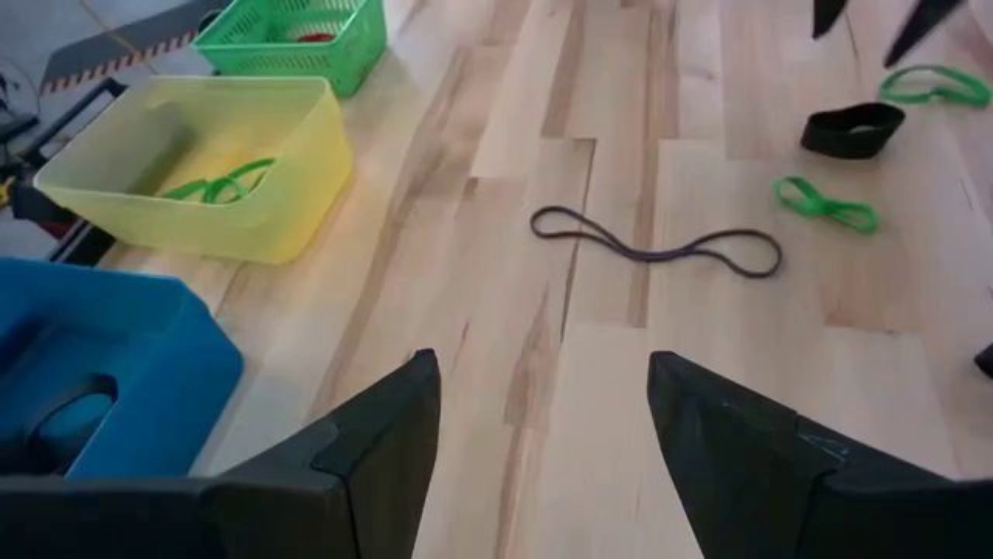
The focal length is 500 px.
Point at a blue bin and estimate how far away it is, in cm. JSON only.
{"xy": [118, 325], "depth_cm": 32.3}
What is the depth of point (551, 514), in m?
0.23
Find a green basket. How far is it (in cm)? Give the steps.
Location: (236, 52)
Opposite edges: (196, 48), (384, 48)
Apparent span = 384 - 196 = 188 px
Actual span ≈ 16.1 cm
Depth = focal length × actual span / apparent span = 500 × 16.1 / 188 = 42.8 cm
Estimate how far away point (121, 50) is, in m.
2.64
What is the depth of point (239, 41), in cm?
48.1
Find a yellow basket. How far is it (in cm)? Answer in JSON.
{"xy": [188, 126], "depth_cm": 42.4}
